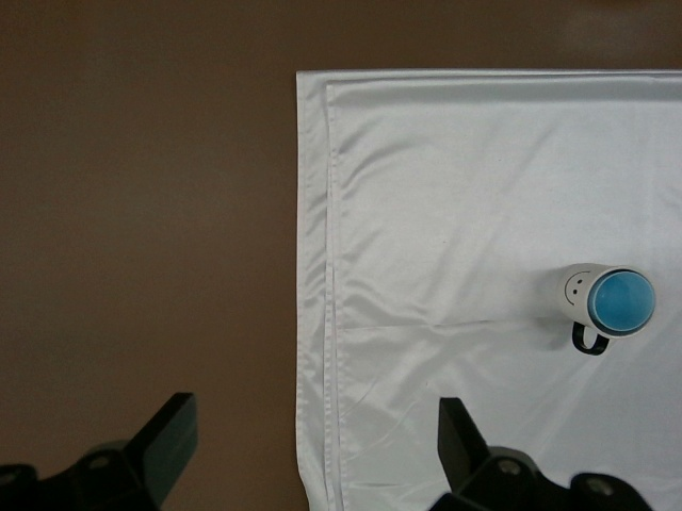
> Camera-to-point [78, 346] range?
0.622m.
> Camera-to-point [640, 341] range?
0.608m.
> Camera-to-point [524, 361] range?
0.614m.
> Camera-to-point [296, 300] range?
0.613m.
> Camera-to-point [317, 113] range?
0.590m.
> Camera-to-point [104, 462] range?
0.104m.
